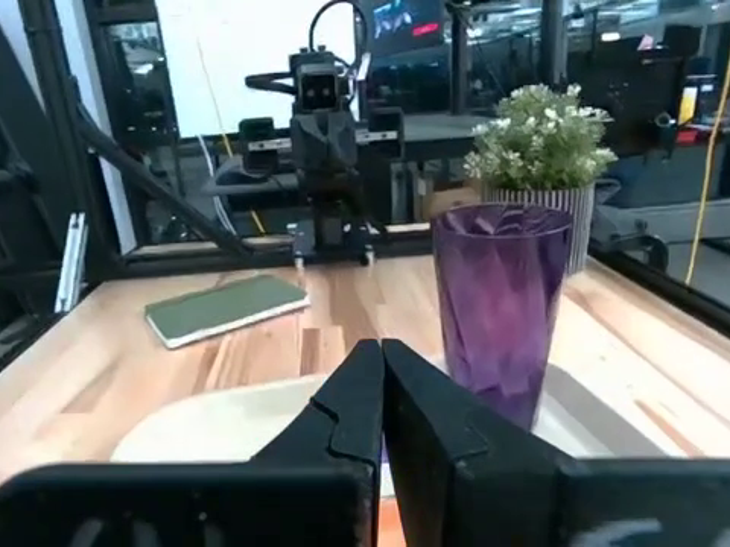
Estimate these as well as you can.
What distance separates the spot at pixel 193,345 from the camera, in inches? The distance between the lens and the spot at pixel 193,345 is 20.9 inches.
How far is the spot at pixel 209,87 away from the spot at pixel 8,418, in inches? The spot at pixel 209,87 and the spot at pixel 8,418 sit about 124.0 inches from each other.
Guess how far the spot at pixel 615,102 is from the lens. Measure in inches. From the lens, the spot at pixel 615,102 is about 92.1 inches away.
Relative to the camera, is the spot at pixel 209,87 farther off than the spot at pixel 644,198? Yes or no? No
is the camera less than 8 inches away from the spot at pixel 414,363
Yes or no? Yes
